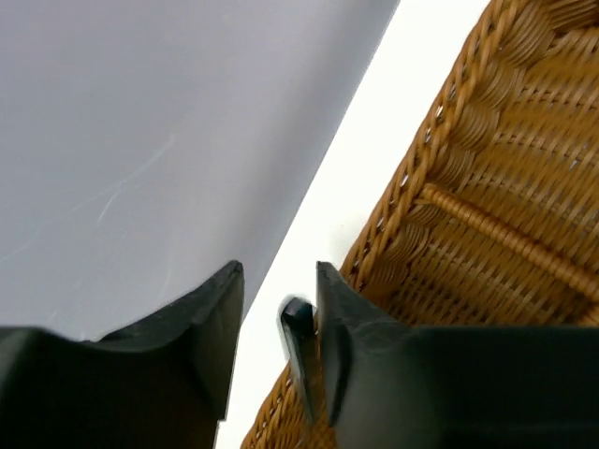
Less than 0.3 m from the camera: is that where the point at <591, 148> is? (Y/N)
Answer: Y
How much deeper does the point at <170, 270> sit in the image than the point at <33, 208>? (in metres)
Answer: 0.10 m
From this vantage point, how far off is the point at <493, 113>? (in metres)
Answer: 0.20 m
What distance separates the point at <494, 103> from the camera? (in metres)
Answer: 0.19 m
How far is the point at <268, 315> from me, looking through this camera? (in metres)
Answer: 0.34 m
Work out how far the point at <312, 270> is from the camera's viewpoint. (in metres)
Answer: 0.31 m
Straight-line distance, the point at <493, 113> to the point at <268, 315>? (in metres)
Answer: 0.24 m
